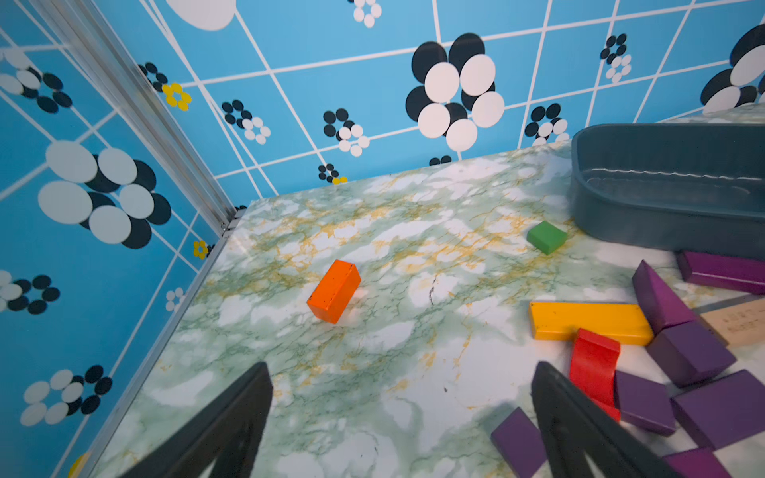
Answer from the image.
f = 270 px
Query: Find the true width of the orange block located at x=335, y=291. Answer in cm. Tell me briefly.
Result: Around 3.9 cm across.
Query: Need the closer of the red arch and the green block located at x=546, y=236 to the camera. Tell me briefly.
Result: The red arch, it seems.
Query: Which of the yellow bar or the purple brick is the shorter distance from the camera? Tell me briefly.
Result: Pretty sure it's the purple brick.
